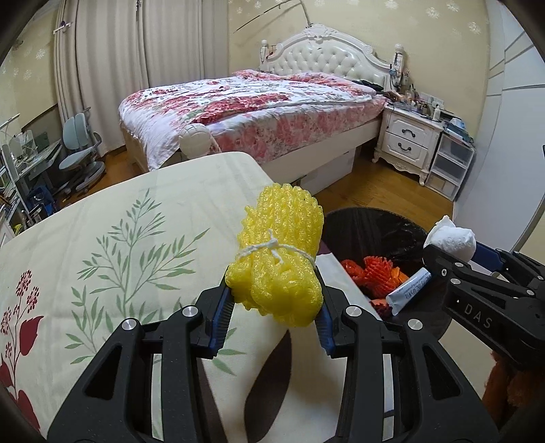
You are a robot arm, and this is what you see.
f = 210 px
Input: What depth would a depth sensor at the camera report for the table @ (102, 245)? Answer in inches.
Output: 7.8 inches.
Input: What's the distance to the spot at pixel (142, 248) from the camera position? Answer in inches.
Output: 7.8 inches.
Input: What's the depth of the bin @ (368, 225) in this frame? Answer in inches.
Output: 14.2 inches.
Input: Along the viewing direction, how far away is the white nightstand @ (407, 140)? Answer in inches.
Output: 54.7 inches.
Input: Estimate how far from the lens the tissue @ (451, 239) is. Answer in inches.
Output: 4.7 inches.
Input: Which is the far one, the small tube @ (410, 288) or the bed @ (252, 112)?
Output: The bed.
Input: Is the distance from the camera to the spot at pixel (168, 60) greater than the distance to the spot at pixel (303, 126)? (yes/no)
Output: Yes.
